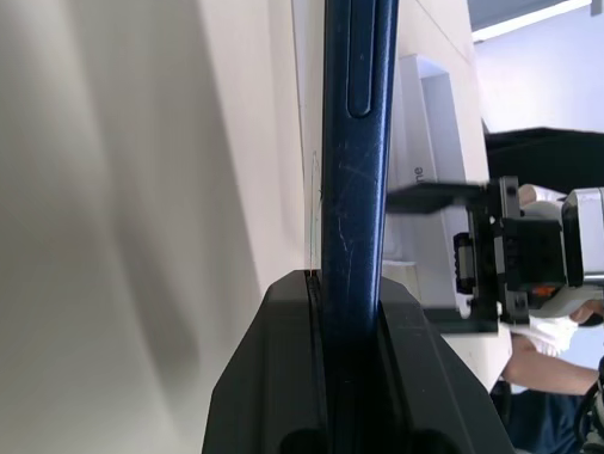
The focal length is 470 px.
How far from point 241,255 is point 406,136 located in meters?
0.183

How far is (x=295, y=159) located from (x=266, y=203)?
0.109 feet

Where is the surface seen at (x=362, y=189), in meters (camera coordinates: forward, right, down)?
(0.070, 0.009, -0.006)

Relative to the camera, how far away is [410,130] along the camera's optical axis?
313mm

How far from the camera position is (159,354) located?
0.129m

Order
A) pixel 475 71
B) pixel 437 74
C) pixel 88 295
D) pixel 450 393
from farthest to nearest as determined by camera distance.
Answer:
pixel 475 71
pixel 437 74
pixel 88 295
pixel 450 393

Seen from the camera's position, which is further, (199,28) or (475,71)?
(475,71)

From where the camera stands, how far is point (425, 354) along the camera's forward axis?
66 millimetres

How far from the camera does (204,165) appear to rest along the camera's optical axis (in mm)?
156

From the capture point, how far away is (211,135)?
161 mm

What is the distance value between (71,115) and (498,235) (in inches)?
7.90

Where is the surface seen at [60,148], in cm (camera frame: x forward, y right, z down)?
(11.3, -5.9, -1.9)

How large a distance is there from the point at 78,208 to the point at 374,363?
0.084 metres

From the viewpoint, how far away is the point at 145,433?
12.2cm

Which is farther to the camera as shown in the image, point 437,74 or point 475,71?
point 475,71

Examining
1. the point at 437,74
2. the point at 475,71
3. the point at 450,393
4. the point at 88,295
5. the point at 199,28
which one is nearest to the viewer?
the point at 450,393

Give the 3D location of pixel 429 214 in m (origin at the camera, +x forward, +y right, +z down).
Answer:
(0.278, 0.074, -0.007)

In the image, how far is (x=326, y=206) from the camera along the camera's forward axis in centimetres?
7.1

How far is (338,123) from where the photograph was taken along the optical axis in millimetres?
70

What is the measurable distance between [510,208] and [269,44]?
0.142m

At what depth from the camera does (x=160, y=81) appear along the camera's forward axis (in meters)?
0.143

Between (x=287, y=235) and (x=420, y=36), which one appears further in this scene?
(x=420, y=36)

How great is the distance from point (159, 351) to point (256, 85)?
0.112 meters
